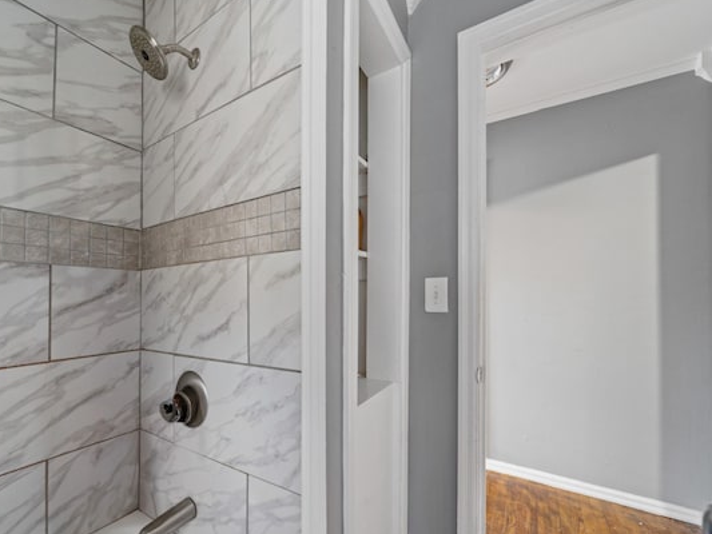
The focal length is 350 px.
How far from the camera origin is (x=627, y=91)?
2.02 metres

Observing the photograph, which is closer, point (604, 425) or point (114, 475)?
point (114, 475)

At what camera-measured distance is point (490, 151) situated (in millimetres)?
2413

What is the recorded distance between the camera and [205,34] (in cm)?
102

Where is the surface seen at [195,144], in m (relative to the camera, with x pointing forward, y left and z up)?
(1.03, 0.48, 0.37)

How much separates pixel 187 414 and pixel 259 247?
526mm

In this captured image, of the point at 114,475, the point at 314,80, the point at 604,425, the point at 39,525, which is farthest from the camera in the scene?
the point at 604,425

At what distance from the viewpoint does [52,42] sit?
3.23 ft

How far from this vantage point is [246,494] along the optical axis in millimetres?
855

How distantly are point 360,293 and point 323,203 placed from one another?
560 millimetres

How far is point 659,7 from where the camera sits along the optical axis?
58.1 inches

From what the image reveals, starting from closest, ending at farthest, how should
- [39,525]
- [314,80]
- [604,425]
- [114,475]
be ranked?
[314,80]
[39,525]
[114,475]
[604,425]

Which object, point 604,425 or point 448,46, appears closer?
point 448,46

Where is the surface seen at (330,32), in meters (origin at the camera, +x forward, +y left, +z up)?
(0.77, 0.06, 0.52)

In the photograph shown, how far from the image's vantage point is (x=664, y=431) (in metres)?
1.88

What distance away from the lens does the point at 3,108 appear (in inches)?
34.6

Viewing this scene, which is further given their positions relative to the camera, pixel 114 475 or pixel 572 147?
pixel 572 147

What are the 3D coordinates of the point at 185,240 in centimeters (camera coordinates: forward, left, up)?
(105, 52, 8)

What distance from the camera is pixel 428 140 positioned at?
3.80ft

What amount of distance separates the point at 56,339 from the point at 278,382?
27.4 inches

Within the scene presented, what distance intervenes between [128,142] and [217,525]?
1212 millimetres

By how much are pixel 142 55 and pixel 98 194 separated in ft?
1.45

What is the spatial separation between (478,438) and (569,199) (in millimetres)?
1717
